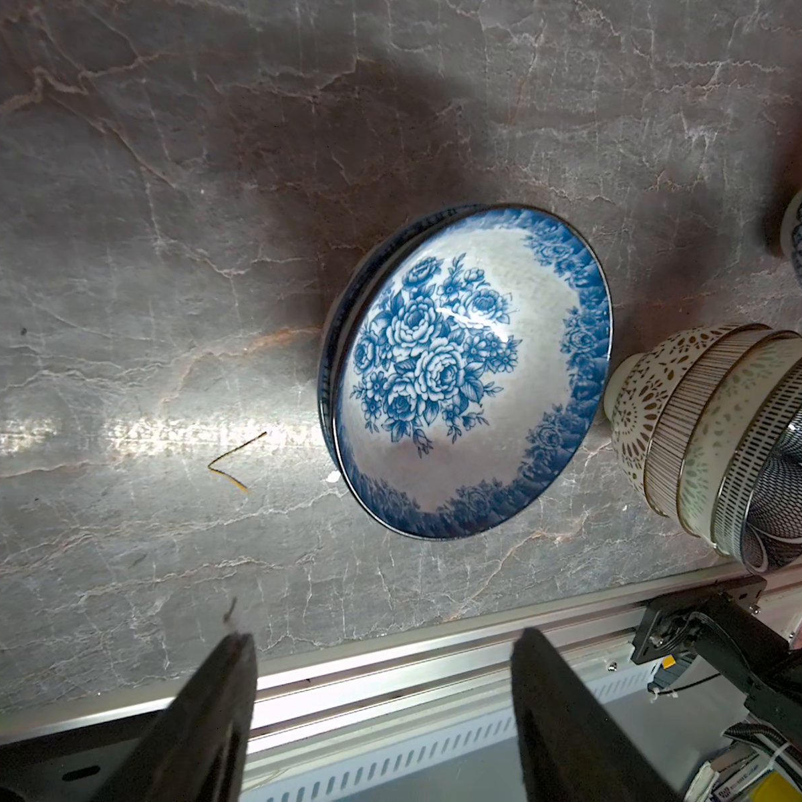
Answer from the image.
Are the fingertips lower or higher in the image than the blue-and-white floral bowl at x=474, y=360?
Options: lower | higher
lower
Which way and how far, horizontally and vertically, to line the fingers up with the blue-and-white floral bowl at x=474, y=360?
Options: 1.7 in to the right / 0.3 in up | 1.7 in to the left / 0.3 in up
1.7 in to the right / 0.3 in up
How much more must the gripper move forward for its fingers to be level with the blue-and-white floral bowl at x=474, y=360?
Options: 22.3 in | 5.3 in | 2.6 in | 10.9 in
5.3 in
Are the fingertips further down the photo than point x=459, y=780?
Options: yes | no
no
